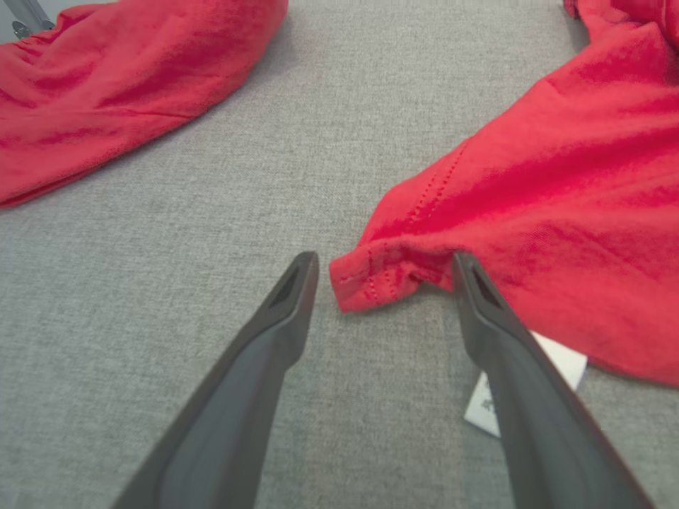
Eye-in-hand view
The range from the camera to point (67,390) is 0.123 m.
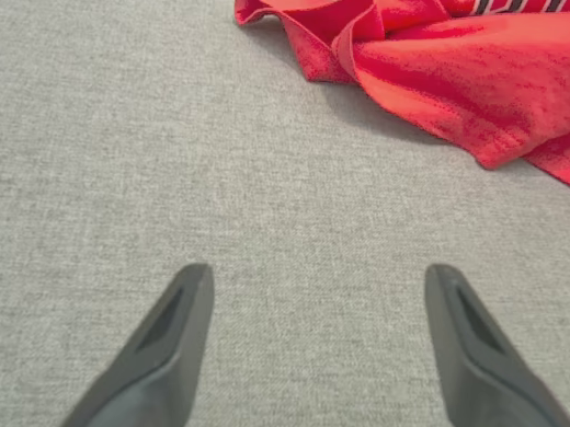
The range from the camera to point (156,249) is 0.174 m.
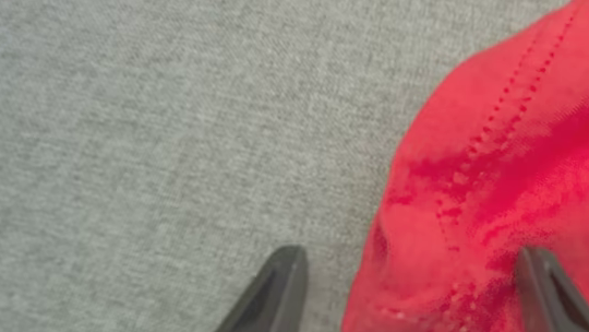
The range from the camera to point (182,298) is 0.101 m.
